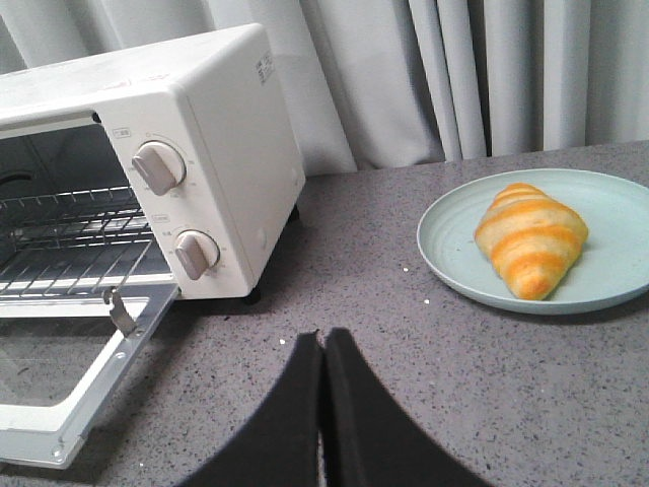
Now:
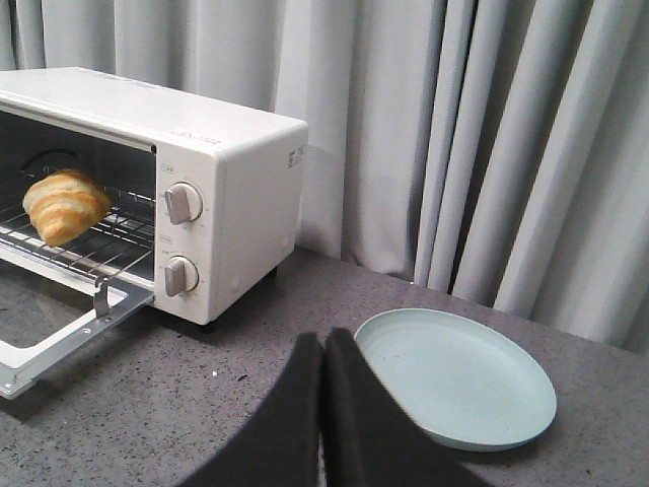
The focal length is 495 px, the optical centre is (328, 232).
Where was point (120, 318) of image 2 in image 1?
[151, 326]
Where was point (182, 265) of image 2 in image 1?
[192, 240]
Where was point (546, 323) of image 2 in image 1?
[607, 141]
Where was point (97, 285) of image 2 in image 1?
[108, 301]
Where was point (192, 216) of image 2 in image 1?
[177, 178]
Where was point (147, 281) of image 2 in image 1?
[164, 275]
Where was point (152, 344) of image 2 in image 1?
[201, 339]
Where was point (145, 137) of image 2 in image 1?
[79, 106]
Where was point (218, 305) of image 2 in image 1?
[253, 268]
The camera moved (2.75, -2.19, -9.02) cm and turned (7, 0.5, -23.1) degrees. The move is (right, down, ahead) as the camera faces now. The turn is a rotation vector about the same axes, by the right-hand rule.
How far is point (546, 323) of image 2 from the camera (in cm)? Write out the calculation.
Match in image 1: (607, 141)
Lens distortion: small
Without the rotation = (607, 141) rotated by (-7, -0.5, 23.1) degrees = (602, 316)
Shift in x = 602 - 546 = 56 px
Pixels from centre = 602 - 328 = 274 px
Depth = (focal length * move right - pixels from centre * move ahead) / shift = (495 * 2.75 - 274 * (-9.02)) / 56 = (1361.25 - (-2471.48)) / 56 = 3832.73 / 56 = 68.4 cm
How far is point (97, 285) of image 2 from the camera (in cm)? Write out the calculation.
Match in image 1: (108, 301)
Lens distortion: small
Without the rotation = (108, 301) rotated by (-7, -0.5, 23.1) degrees = (78, 267)
Shift in x = 78 - 97 = -19 px
Pixels from centre = 78 - 328 = -250 px
Depth = (focal length * move right - pixels from centre * move ahead) / shift = (495 * 2.75 - (-250) * (-9.02)) / (-19) = (1361.25 - 2255) / (-19) = -893.75 / (-19) = 47.0 cm
